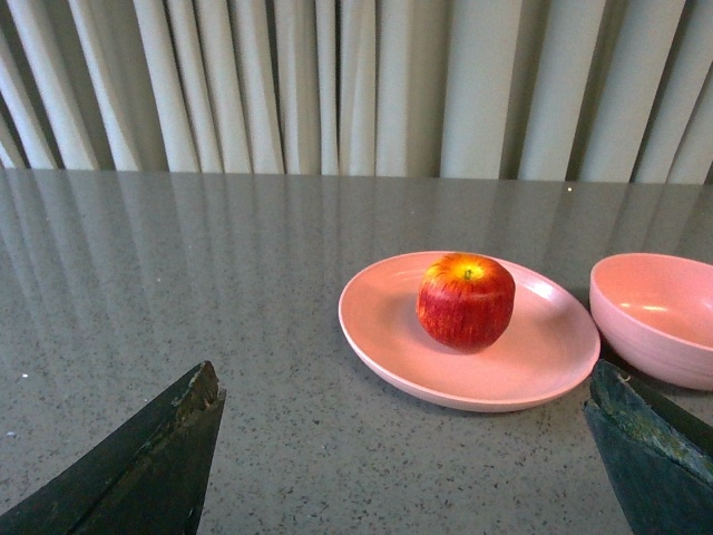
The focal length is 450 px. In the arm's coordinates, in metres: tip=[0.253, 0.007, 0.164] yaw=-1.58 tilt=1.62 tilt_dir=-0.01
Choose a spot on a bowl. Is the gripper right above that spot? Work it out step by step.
Bowl: pixel (658, 317)
Spot straight below the gripper: below the image
Gap right in the image ≈ 0.253 m
Gap up in the image ≈ 0.234 m
Image right, in the arm's axes = (cos(yaw), sin(yaw)) = (cos(-1.58), sin(-1.58)) = (-0.009, -1.000)
Image up, in the arm's axes = (-sin(yaw), cos(yaw)) = (1.000, -0.009)
Move = gap right × image right + gap up × image up = 0.253 × (-0.009, -1.000) + 0.234 × (1.000, -0.009) = (0.232, -0.255) m
Goal = tip + move = (0.253, 0.007) + (0.232, -0.255) = (0.485, -0.248) m
Distance to move = √(0.232² + (-0.255)²) = 0.345 m
Lined up (within 0.02 m)? 0.345 ≥ 0.02, so no
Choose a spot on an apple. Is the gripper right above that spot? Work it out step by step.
Apple: pixel (466, 302)
Spot straight below the gripper: below the image
Gap right in the image ≈ 0.069 m
Gap up in the image ≈ 0.179 m
Image right, in the arm's axes = (cos(yaw), sin(yaw)) = (cos(-1.58), sin(-1.58)) = (-0.009, -1.000)
Image up, in the arm's axes = (-sin(yaw), cos(yaw)) = (1.000, -0.009)
Move = gap right × image right + gap up × image up = 0.069 × (-0.009, -1.000) + 0.179 × (1.000, -0.009) = (0.178, -0.071) m
Goal = tip + move = (0.253, 0.007) + (0.178, -0.071) = (0.431, -0.064) m
Distance to move = √(0.178² + (-0.071)²) = 0.192 m
Lined up (within 0.02 m)? 0.192 ≥ 0.02, so no
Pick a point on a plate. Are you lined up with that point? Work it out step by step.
Plate: pixel (379, 333)
Spot straight below the gripper: below the image
Gap right in the image ≈ 0.014 m
Gap up in the image ≈ 0.209 m
Image right, in the arm's axes = (cos(yaw), sin(yaw)) = (cos(-1.58), sin(-1.58)) = (-0.009, -1.000)
Image up, in the arm's axes = (-sin(yaw), cos(yaw)) = (1.000, -0.009)
Move = gap right × image right + gap up × image up = 0.014 × (-0.009, -1.000) + 0.209 × (1.000, -0.009) = (0.209, -0.016) m
Goal = tip + move = (0.253, 0.007) + (0.209, -0.016) = (0.462, -0.009) m
Distance to move = √(0.209² + (-0.016)²) = 0.210 m
Lined up (within 0.02 m)? 0.210 ≥ 0.02, so no
